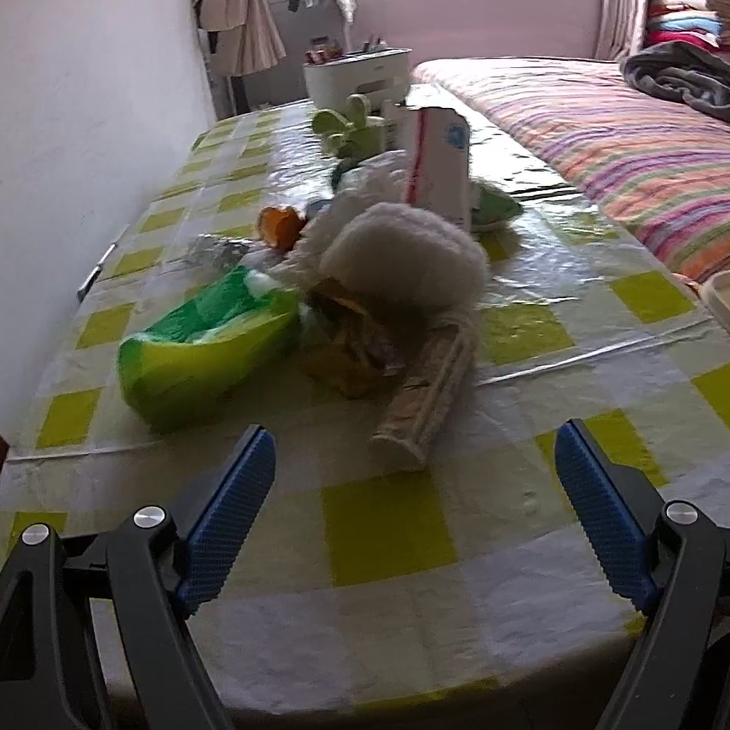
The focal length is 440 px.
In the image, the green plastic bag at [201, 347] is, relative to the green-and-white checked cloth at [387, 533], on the left.
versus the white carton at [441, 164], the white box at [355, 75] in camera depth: farther
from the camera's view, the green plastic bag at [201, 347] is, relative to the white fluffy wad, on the left.
